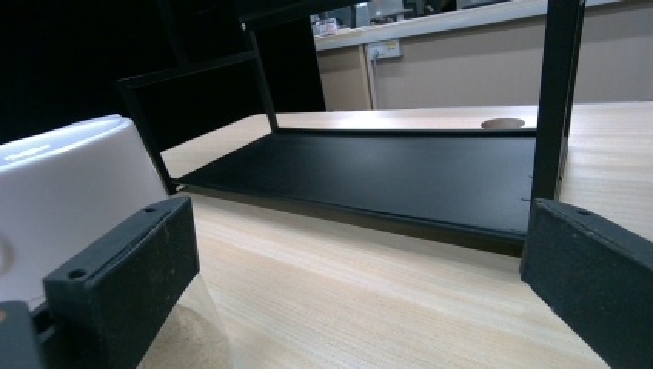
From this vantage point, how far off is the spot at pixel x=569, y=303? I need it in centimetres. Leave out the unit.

7.7

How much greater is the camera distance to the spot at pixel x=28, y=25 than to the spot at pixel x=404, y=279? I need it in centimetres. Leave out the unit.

80.4

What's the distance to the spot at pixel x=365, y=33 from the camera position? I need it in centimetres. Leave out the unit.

158.2

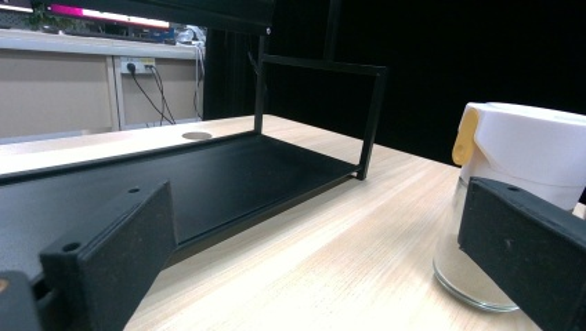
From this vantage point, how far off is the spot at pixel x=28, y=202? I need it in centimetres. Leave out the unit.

25.5

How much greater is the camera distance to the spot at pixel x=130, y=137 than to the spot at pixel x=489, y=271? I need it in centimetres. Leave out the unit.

39.6

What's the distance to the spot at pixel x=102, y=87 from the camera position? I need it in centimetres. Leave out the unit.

144.0

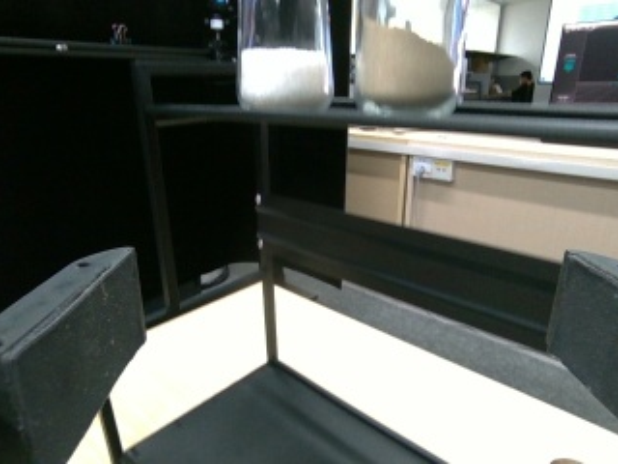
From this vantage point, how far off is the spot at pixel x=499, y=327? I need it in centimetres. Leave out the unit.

27.6

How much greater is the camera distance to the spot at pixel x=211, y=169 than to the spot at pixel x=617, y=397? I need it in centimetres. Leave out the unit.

138.4

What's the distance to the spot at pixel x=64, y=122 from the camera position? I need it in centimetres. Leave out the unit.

115.6

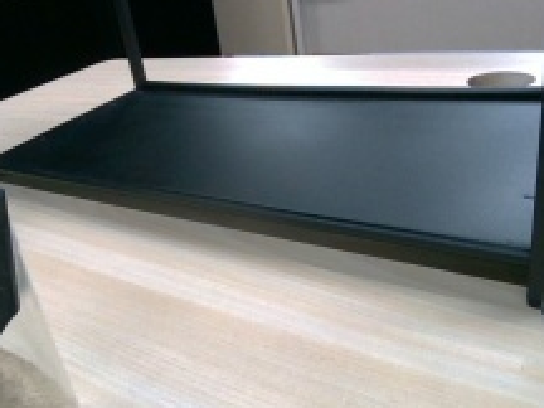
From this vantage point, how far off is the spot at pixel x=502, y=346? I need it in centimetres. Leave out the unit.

20.7

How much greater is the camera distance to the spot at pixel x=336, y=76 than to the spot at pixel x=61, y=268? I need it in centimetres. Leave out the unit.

26.0

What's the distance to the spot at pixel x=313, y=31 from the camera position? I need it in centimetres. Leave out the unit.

172.9

